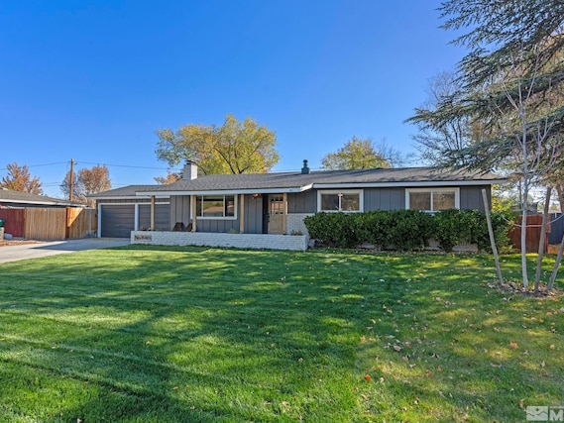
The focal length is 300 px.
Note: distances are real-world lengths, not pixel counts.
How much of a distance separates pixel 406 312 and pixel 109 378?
12.6 feet

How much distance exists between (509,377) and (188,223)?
1418 cm

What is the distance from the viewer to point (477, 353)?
128 inches

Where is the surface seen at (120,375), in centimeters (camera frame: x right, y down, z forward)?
(-135, 138, 249)

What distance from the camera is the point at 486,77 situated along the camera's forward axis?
868 centimetres

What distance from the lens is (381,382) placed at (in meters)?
2.58

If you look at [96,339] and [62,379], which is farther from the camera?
[96,339]

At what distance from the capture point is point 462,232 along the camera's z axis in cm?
1063

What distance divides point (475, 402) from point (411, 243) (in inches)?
364

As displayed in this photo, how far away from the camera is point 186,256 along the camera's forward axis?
9.82 meters

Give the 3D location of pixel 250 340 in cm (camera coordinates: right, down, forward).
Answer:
(-35, 140, 330)

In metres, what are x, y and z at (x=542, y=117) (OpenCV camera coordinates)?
(6.15, -2.23, 7.47)

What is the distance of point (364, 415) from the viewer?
2.14 m

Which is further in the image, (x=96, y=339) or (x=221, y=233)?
(x=221, y=233)

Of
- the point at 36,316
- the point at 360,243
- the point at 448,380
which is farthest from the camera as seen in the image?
the point at 360,243

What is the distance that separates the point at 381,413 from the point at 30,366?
298cm

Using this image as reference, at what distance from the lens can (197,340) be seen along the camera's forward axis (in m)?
3.27

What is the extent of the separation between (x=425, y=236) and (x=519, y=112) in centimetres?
552

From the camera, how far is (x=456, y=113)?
930 cm

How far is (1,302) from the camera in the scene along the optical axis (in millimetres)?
4419

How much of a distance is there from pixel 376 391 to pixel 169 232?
12450mm

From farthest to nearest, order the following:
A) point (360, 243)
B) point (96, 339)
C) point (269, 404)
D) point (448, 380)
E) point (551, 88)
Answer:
point (360, 243), point (551, 88), point (96, 339), point (448, 380), point (269, 404)

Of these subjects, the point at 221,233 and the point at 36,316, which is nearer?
the point at 36,316
